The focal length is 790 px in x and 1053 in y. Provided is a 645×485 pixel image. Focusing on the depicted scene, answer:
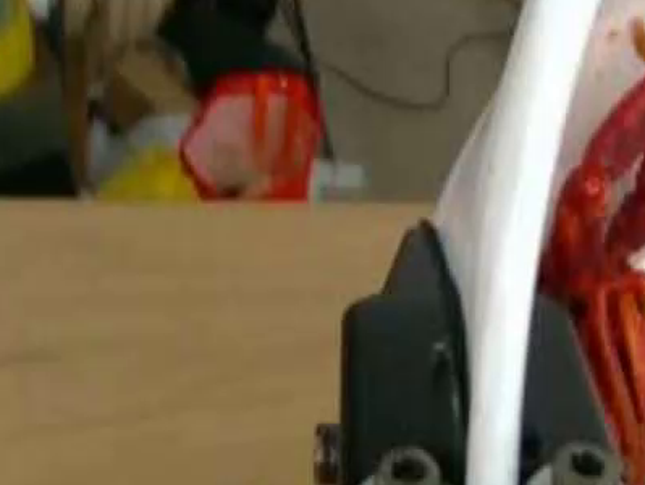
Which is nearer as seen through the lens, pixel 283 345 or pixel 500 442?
pixel 500 442

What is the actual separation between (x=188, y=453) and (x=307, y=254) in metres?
0.166

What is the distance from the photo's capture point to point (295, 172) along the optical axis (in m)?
1.484

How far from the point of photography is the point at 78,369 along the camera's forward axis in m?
0.496

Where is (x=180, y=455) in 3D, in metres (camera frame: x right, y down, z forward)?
(-0.083, 0.095, 0.473)

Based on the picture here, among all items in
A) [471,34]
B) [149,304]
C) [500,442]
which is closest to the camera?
[500,442]

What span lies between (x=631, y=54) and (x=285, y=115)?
50.37 inches

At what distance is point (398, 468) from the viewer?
102mm

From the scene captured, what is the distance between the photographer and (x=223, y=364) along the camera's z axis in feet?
1.708

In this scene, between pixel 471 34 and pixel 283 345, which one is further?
pixel 471 34

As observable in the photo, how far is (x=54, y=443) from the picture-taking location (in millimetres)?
462

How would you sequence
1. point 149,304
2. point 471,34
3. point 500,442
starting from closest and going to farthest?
point 500,442 → point 149,304 → point 471,34

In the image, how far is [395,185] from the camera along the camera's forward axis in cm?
201.7

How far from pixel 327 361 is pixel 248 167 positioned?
36.83 inches

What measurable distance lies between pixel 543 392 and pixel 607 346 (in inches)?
2.96

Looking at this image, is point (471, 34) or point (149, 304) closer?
point (149, 304)

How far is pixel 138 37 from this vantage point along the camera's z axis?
1.851 metres

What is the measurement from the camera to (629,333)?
0.183 metres

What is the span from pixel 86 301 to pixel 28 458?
0.099 metres

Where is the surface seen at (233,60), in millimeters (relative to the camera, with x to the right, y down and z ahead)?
(-198, -309, 1843)

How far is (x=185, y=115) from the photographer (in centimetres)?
164.1

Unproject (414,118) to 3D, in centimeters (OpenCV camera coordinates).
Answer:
(26.1, -25.5, 220.4)

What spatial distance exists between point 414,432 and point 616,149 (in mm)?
106
